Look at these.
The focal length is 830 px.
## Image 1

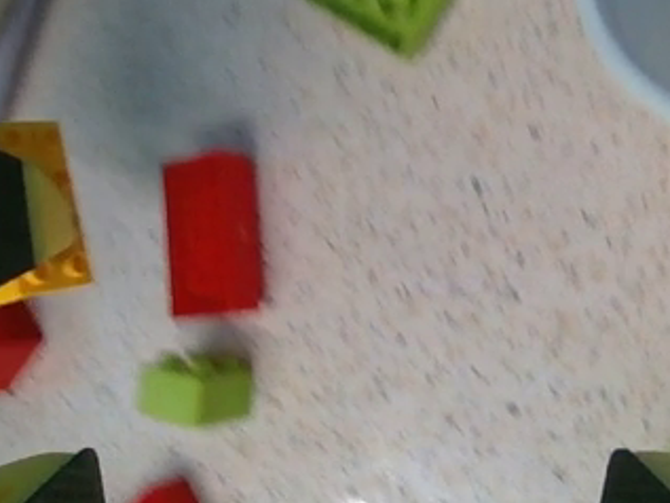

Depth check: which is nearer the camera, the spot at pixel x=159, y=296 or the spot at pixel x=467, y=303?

The spot at pixel x=467, y=303

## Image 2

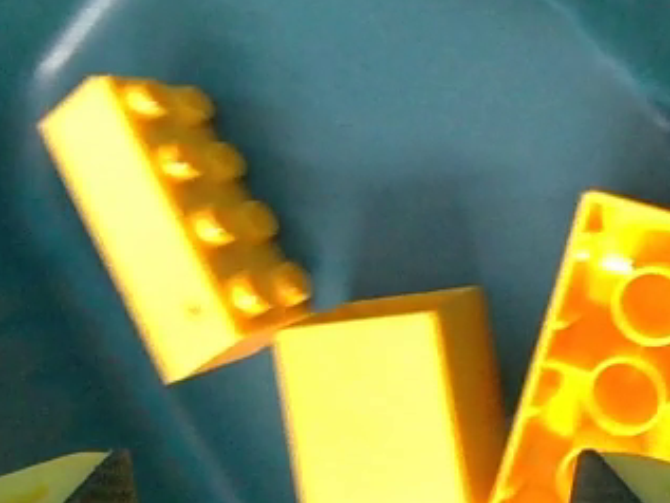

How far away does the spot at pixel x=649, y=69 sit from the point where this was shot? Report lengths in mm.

154 millimetres

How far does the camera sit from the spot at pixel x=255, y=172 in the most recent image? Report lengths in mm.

194 millimetres

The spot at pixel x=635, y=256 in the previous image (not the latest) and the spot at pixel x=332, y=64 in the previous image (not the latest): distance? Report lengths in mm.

134 millimetres

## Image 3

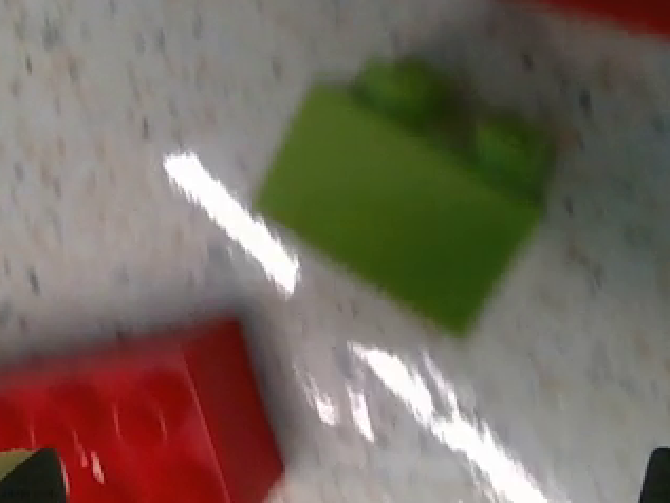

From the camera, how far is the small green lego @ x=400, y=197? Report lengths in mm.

97 millimetres

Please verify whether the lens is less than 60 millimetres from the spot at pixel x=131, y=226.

No

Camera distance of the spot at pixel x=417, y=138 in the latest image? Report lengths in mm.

95 millimetres

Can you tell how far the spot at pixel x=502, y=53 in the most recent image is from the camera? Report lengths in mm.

120 millimetres

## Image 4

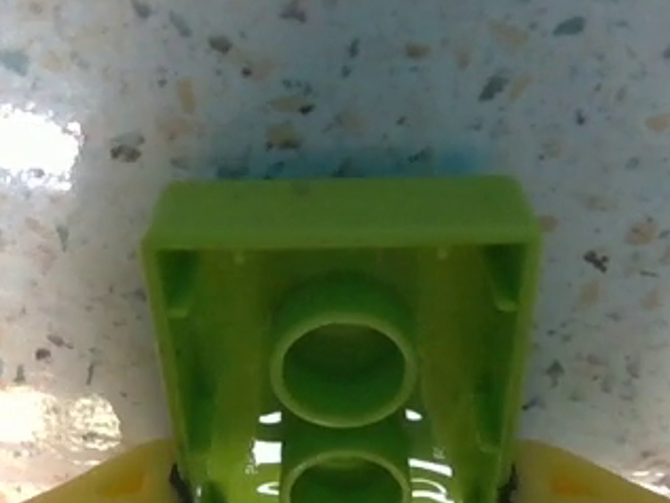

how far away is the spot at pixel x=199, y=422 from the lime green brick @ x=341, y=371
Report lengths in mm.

15 millimetres

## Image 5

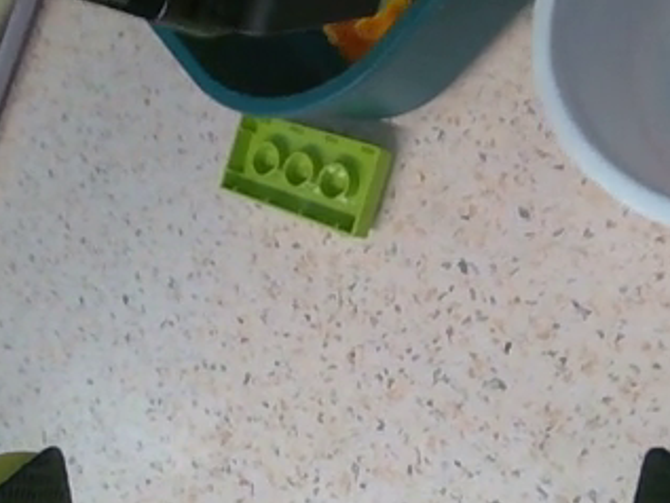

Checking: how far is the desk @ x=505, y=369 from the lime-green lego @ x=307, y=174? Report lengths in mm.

97 millimetres

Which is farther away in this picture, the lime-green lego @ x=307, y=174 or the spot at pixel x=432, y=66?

The lime-green lego @ x=307, y=174

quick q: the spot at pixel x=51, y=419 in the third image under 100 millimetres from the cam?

No

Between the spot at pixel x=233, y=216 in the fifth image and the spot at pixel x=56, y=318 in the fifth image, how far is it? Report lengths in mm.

110 millimetres

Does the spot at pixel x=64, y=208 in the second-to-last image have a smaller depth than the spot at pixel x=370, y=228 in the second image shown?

Yes

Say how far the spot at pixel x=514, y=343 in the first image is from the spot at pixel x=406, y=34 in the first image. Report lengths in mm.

112 millimetres

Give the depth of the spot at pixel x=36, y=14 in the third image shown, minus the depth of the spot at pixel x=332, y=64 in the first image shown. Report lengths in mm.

-175 millimetres

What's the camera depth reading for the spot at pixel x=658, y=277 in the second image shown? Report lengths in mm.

139 millimetres

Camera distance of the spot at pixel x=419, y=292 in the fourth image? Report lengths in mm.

78 millimetres

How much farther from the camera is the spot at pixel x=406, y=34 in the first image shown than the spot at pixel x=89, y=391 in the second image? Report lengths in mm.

77 millimetres

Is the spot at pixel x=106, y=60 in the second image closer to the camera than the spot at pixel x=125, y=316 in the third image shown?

No

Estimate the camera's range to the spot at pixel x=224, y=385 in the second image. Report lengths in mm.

202 millimetres

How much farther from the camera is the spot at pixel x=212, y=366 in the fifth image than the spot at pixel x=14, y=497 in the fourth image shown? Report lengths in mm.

224 millimetres

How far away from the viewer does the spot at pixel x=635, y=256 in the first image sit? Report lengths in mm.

252 millimetres

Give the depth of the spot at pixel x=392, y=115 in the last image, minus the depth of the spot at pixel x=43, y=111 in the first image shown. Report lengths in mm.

-138 millimetres

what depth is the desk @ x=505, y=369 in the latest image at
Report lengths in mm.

260 millimetres

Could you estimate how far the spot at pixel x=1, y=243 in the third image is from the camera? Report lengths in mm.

154 millimetres

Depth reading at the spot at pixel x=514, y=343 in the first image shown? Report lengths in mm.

273 millimetres

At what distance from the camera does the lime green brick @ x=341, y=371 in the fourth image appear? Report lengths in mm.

80 millimetres

